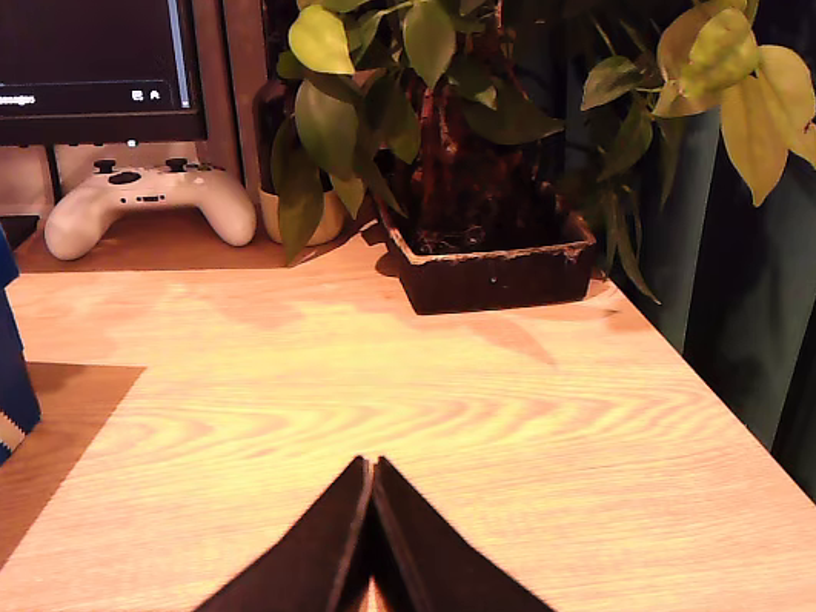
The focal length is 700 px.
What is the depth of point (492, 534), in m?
0.294
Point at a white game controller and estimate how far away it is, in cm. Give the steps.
Location: (109, 194)
Opposite edges: (50, 212), (246, 196)
Apparent size = sqrt((246 - 50)^2 + (212 - 196)^2) = 197 px
Actual size ≈ 14.9 cm
Distance = focal length * actual size / apparent size = 700 * 14.9 / 197 = 52.9 cm
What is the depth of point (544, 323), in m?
0.439
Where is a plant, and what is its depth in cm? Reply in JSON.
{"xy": [409, 48], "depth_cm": 35.9}
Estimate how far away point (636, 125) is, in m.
0.383
